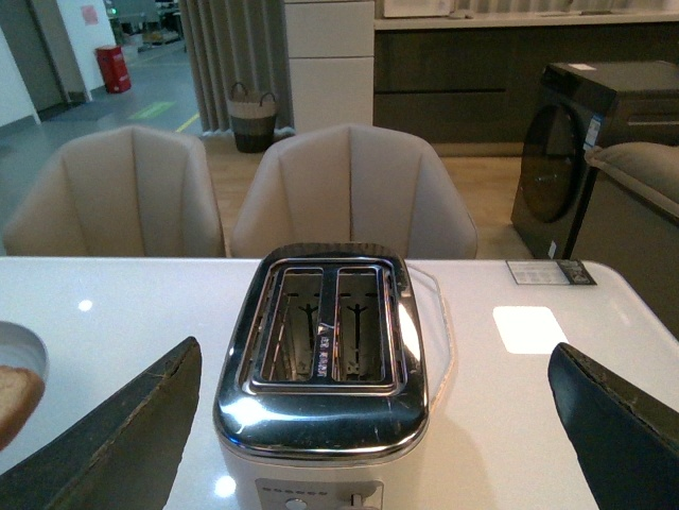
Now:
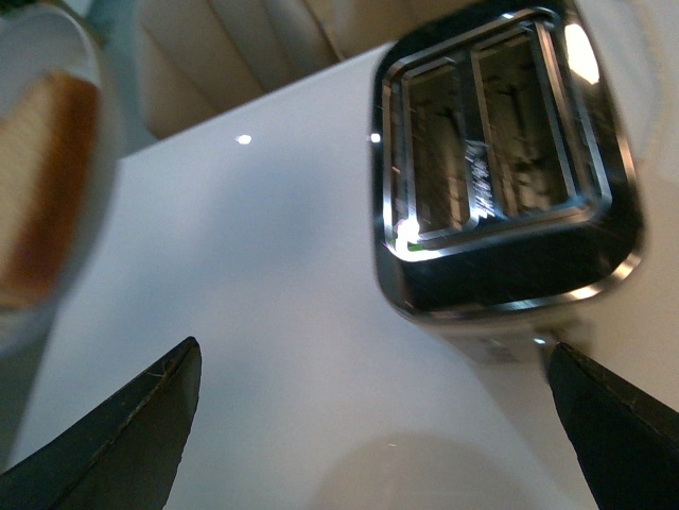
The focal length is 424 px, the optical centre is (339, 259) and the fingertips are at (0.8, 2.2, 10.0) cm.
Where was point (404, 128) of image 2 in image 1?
[275, 302]
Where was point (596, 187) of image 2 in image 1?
[401, 375]
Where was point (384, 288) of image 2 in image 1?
[220, 414]
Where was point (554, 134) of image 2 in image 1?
[381, 336]
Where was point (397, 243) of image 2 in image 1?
[242, 381]
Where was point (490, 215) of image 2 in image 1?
[323, 374]
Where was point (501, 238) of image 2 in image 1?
[327, 393]
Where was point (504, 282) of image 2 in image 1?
[321, 429]
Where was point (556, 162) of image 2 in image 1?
[377, 357]
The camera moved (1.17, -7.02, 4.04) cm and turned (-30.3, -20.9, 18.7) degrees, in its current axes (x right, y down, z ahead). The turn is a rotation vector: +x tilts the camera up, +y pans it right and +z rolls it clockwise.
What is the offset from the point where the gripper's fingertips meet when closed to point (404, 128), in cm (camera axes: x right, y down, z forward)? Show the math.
Match in image 1: (275, 302)
Lens distortion: small
Without the rotation = (275, 302) rotated by (30.3, 20.9, -18.7) degrees = (412, 60)
Disparity in y = 60 − 128 = -68 px
Pixels from centre = 60 − 259 = -199 px
Depth = (focal length × move down − pixels from centre × move ahead) / disparity = (424 × (-7.02) − (-199) × 4.04) / (-68) = (-2976.48 − (-803.96)) / (-68) = -2172.52 / (-68) = 31.9 cm
Right of the camera = (x − centre x) × depth / focal length = (404 − 339) × 31.9 / 424 = 4.9 cm
Down from the camera = (y − centre y) × depth / focal length = (128 − 259) × 31.9 / 424 = -9.9 cm
From the fingertips = (right, down, depth) − fingertips = (4.9, -9.9, 31.9) − (0.8, 2.2, 10.0) = (4.1, -12.1, 21.9) cm
Would closing now pinch that exact spot? no
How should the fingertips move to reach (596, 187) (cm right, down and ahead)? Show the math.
Match in image 1: (401, 375)
Lens distortion: small
Without the rotation = (401, 375) rotated by (30.3, 20.9, -18.7) degrees = (580, 87)
Disparity in y = 87 − 187 = -100 px
Pixels from centre = 87 − 259 = -172 px
Depth = (focal length × move down − pixels from centre × move ahead) / disparity = (424 × (-7.02) − (-172) × 4.04) / (-100) = (-2976.48 − (-694.88)) / (-100) = -2281.6 / (-100) = 22.8 cm
Right of the camera ≈ 14.0 cm
Down from the camera ≈ -3.9 cm
From the fingertips = (right, down, depth) − fingertips = (14.0, -3.9, 22.8) − (0.8, 2.2, 10.0) = (13.2, -6.1, 12.8) cm
Would closing now pinch that exact spot? no
